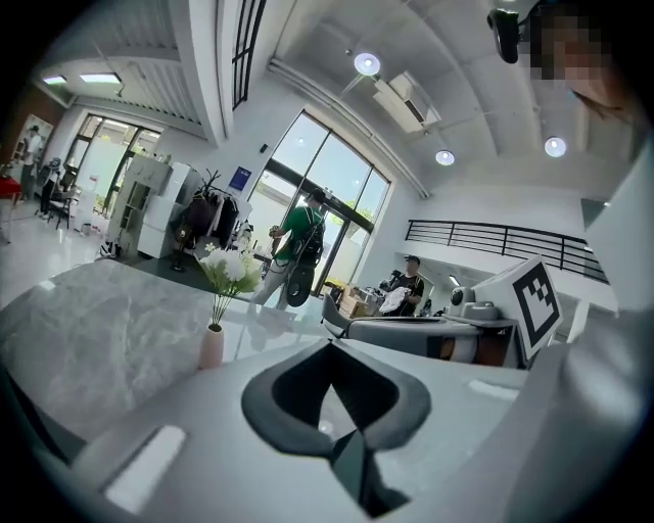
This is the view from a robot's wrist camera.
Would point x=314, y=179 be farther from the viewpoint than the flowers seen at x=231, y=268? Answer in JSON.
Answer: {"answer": true}
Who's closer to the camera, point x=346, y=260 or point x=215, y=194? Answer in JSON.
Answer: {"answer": "point x=215, y=194"}
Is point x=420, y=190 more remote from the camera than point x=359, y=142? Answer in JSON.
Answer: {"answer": true}
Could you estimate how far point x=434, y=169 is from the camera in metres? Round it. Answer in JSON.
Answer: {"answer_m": 4.6}
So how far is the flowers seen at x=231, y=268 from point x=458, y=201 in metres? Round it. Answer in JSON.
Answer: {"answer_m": 5.8}
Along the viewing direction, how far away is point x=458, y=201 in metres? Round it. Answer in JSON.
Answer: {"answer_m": 3.8}
